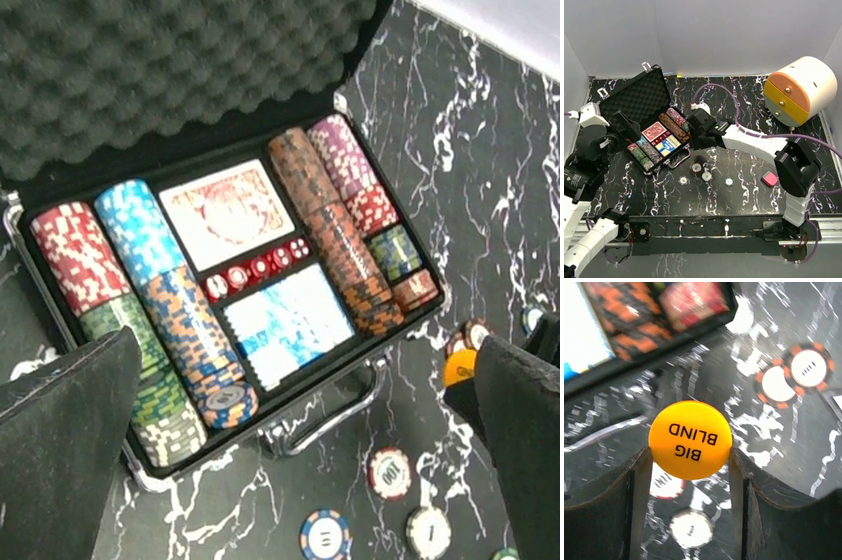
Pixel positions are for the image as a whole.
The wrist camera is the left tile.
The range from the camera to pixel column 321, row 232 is 0.453m.
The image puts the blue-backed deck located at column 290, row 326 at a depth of 0.432m.
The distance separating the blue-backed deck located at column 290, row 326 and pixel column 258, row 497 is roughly 0.127m.
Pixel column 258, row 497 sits 0.416m from the camera.
